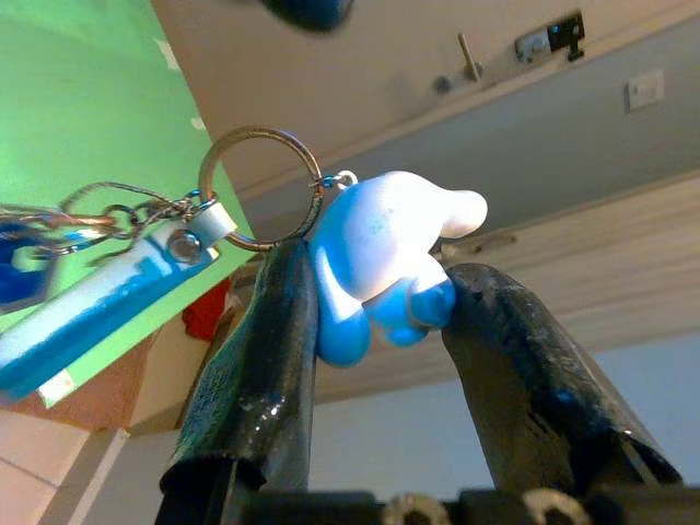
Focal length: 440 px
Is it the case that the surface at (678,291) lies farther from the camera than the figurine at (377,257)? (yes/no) yes
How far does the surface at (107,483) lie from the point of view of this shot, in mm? ~880mm
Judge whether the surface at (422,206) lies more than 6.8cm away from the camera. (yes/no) yes
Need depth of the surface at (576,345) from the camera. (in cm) ~6.9cm
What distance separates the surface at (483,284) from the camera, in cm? ~8.7cm
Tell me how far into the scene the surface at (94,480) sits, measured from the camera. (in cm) ~88.8cm
